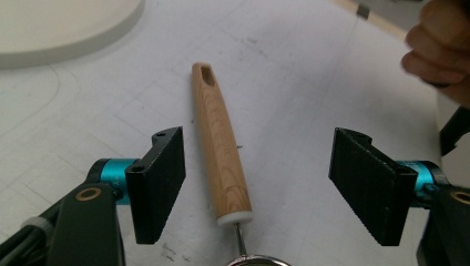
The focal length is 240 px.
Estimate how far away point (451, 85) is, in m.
0.189
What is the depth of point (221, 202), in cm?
12.6
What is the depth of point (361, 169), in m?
0.083
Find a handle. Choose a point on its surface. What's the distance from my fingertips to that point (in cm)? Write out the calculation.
Where the fingertips would meet: at (255, 149), depth ≈ 11.4 cm
Handle: at (222, 150), depth ≈ 14.1 cm
Ahead = object depth - fingertip depth = 14.1 - 11.4 = 2.7 cm
Right of the fingertips ≈ -1.7 cm
Down from the fingertips ≈ 0.3 cm
Distance = sqrt(ahead^2 + right^2 + down^2) = sqrt(2.7^2 + (-1.7)^2 + 0.3^2) = 3.2 cm
